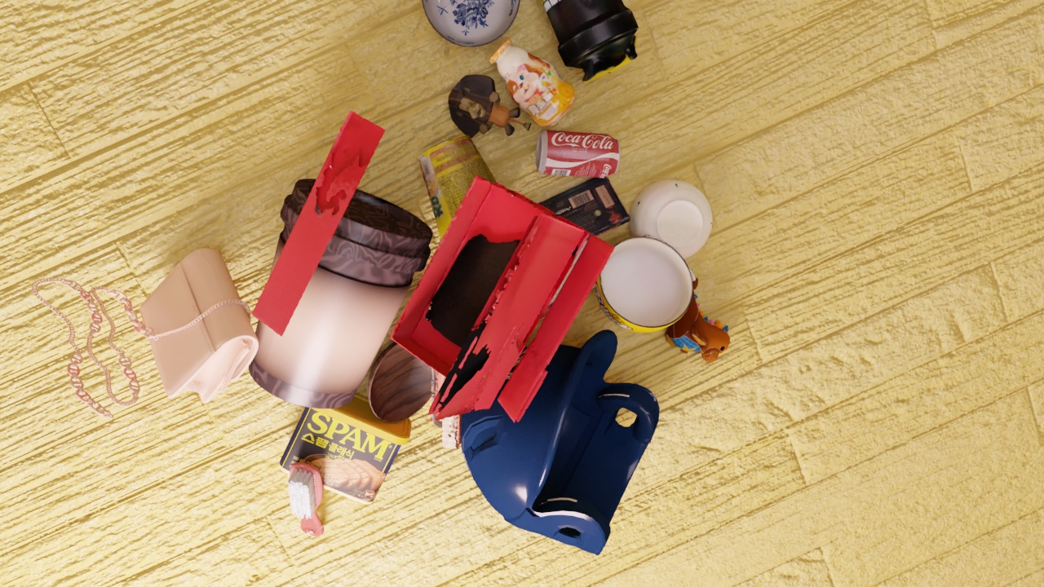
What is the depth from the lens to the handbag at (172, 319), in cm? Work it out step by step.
Opposite edges: (69, 377), (258, 340)
Actual span across the view ≈ 20.8 cm
Span in pixels = √((258 − 69)² + (377 − 340)²) = 193 px
Focal length ≈ 750 px
Distance from the camera = focal length × actual span / span in pixels = 750 × 20.8 / 193 = 80.8 cm
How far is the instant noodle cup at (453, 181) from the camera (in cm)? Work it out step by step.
Opposite edges: (467, 137), (441, 237)
Actual span across the view ≈ 12.2 cm
Span in pixels = √((467 − 441)² + (237 − 137)²) = 103 px
Distance from the camera = focal length × actual span / span in pixels = 750 × 12.2 / 103 = 88.8 cm
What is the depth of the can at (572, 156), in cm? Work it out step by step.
Opposite edges: (536, 151), (620, 157)
Actual span across the view ≈ 10.3 cm
Span in pixels = √((620 − 536)² + (157 − 151)²) = 84 px
Distance from the camera = focal length × actual span / span in pixels = 750 × 10.3 / 84 = 92.0 cm
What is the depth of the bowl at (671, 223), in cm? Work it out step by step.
Opposite edges: (633, 202), (710, 234)
Actual span across the view ≈ 10.5 cm
Span in pixels = √((710 − 633)² + (234 − 202)²) = 83 px
Distance from the camera = focal length × actual span / span in pixels = 750 × 10.5 / 83 = 94.9 cm
